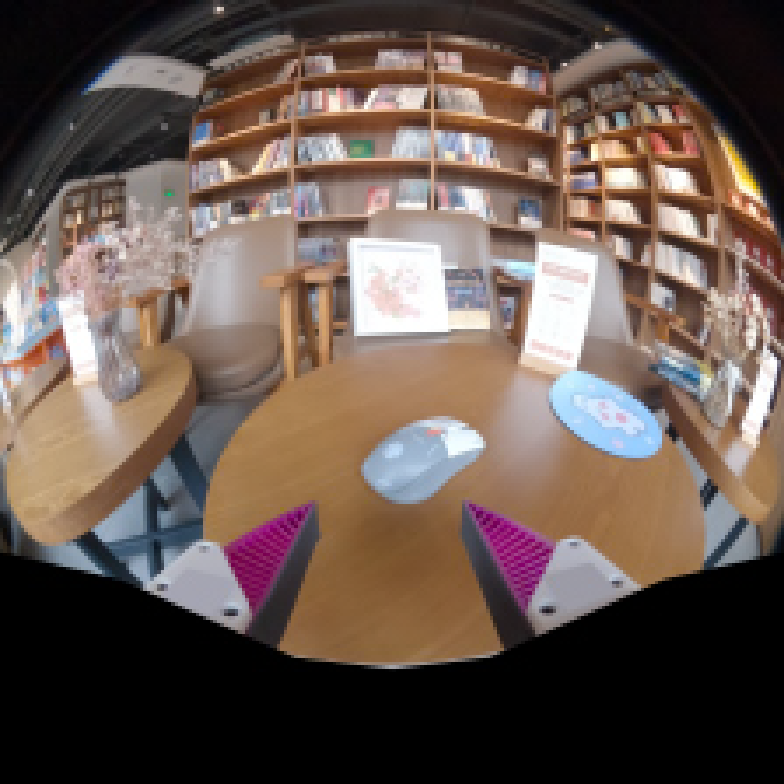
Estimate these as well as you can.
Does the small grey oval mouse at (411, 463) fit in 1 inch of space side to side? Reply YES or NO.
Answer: NO.
